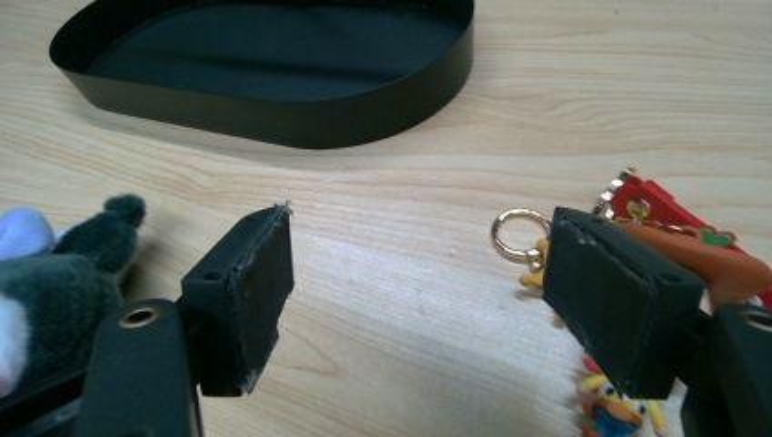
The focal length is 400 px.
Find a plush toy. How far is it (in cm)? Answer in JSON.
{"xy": [60, 292], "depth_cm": 12.3}
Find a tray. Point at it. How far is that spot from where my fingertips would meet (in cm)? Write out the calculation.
Where the fingertips would meet: pixel (416, 241), depth: about 11.2 cm
Tray: pixel (310, 75), depth: about 24.6 cm
Forward = object depth - fingertip depth = 24.6 - 11.2 = 13.4 cm
Right of the fingertips: about -5.5 cm
Down from the fingertips: about -9.5 cm
Total distance = sqrt(forward^2 + right^2 + down^2) = sqrt(13.4^2 + (-5.5)^2 + (-9.5)^2) = 17.3 cm
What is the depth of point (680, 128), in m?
0.18
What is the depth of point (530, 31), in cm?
24.2
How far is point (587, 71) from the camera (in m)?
0.21
